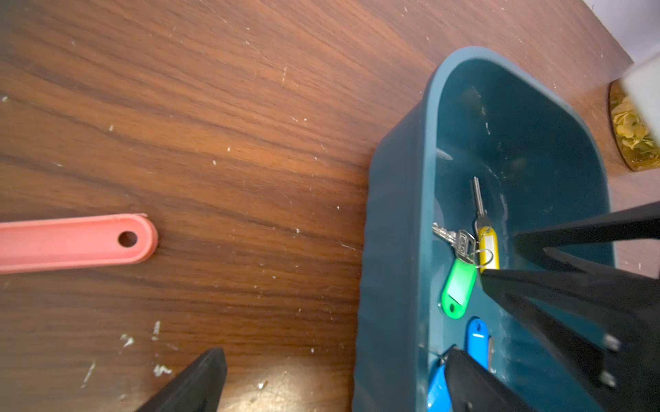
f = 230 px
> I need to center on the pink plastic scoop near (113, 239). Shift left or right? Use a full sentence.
Measured against the claw, the pink plastic scoop near (113, 239) lies left.
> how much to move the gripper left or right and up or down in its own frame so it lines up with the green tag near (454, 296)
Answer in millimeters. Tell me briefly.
Shift 91 millimeters to the right and 36 millimeters down.
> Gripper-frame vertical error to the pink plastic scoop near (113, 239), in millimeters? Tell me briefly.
The gripper should go 38 millimeters up.
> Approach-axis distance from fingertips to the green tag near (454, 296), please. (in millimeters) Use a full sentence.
Measured along the approach axis, the fingertips are short of the green tag near (454, 296) by 65 millimeters.
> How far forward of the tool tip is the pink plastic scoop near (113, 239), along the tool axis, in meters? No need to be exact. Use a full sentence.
Along the gripper's pointing direction, the pink plastic scoop near (113, 239) lies ahead of the fingertips by 0.02 meters.
